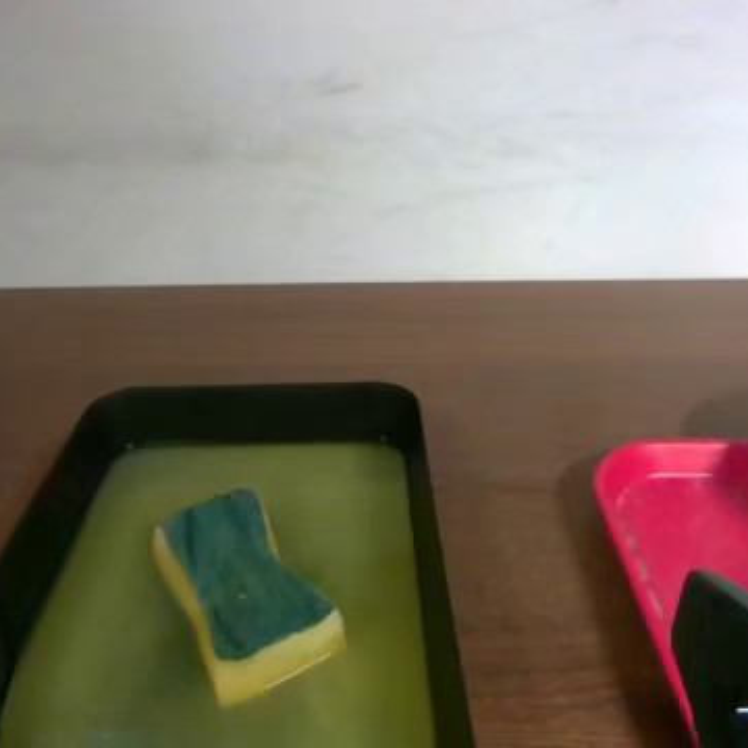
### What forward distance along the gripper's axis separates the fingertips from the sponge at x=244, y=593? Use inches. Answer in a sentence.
Ignoring sideways offset, the sponge at x=244, y=593 is ahead of the fingertips along the tool axis by 5 in.

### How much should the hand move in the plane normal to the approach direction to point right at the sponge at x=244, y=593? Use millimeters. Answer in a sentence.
Aligning the claw with the sponge at x=244, y=593 in gripper coordinates takes 42 mm to the left and 130 mm down.

